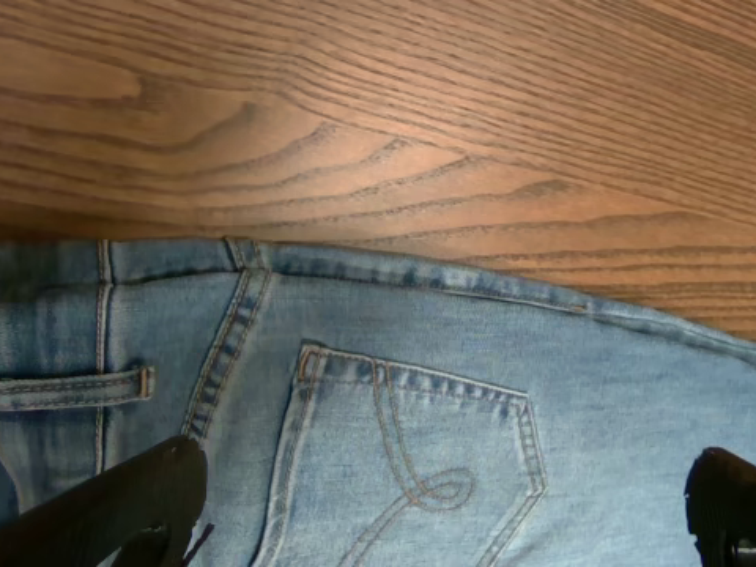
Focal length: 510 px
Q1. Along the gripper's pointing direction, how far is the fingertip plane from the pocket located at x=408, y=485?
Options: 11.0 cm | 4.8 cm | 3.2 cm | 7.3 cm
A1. 11.0 cm

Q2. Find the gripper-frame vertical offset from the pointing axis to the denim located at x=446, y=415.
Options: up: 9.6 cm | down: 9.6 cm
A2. down: 9.6 cm

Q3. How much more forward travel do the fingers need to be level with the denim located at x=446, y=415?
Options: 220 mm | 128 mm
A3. 128 mm

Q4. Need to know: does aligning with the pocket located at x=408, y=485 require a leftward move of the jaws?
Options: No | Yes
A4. Yes

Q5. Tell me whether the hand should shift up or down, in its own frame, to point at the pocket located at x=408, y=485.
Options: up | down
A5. down

